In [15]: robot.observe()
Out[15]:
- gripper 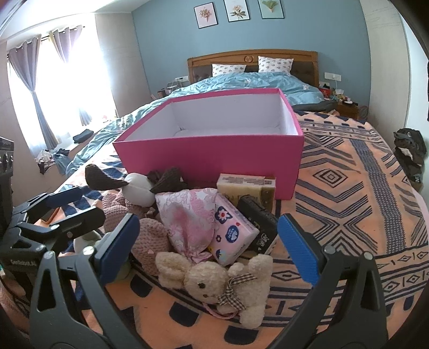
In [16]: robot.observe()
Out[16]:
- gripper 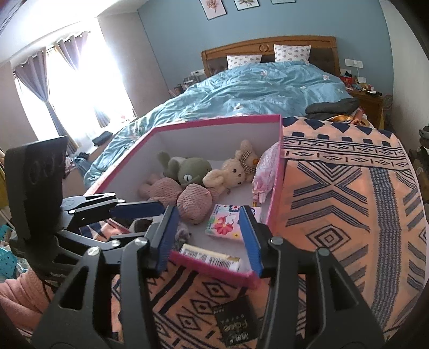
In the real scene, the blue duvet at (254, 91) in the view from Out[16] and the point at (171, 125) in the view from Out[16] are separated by 74 centimetres, point to point.
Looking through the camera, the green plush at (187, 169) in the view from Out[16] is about 29 centimetres away.
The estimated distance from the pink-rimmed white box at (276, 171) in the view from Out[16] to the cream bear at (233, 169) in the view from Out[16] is 11 centimetres.
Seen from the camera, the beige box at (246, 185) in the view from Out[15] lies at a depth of 19 centimetres.
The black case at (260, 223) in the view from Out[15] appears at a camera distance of 16 centimetres.
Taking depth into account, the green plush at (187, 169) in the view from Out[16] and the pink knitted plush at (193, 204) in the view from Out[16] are 8 centimetres apart.
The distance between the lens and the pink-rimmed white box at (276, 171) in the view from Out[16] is 16 centimetres.
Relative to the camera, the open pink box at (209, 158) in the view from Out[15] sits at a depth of 21 centimetres.
